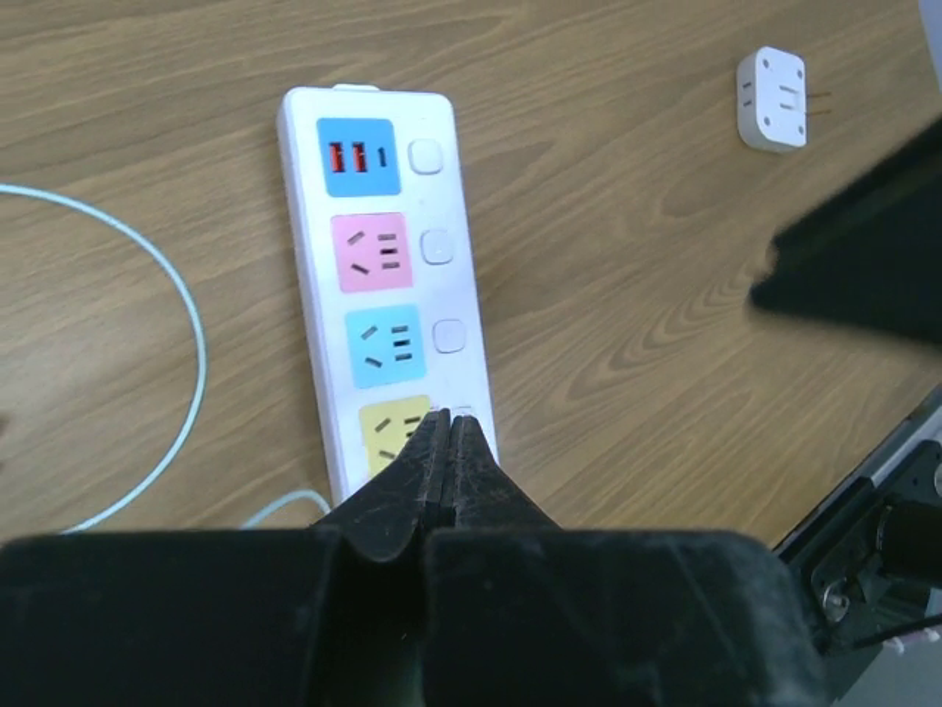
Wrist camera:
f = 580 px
Which is at less depth: the long white power strip or the white plug? the long white power strip
need width of the socket at (384, 335)
Round it. 3cm
How far is the socket at (384, 335) from me, looking through this camera? Round it. 26cm
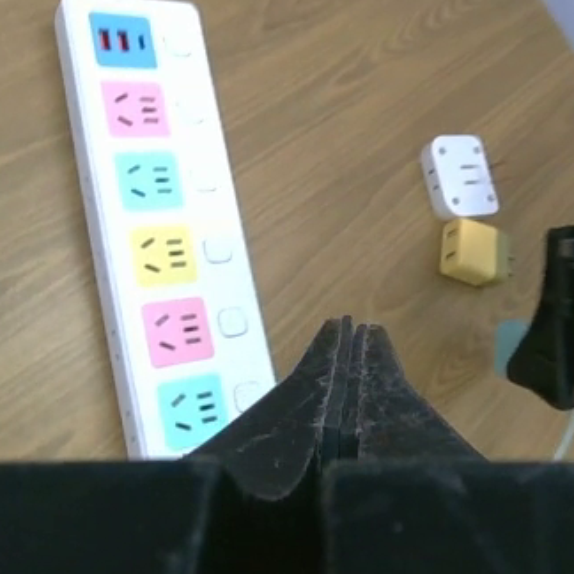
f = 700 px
Which is at less depth: the long white power strip or the white plug at (454, 160)? the long white power strip
need width of the yellow plug at (473, 248)
Round it. 5cm
How far is the yellow plug at (473, 248) from me, looking through this camera? Round it. 50cm
